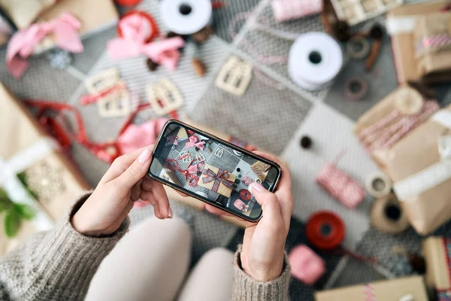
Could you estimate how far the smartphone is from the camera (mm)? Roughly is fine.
649 mm.
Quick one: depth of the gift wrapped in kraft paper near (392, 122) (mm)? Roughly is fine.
Looks like 890 mm.
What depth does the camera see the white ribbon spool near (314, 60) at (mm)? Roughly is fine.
It's roughly 896 mm from the lens.
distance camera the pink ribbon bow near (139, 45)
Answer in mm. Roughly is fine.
Close to 949 mm.
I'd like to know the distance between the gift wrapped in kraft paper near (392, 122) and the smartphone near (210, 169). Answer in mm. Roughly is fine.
Around 393 mm, point to point.
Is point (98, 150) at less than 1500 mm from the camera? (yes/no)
Yes.
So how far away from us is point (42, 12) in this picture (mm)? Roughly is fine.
933 mm from the camera.
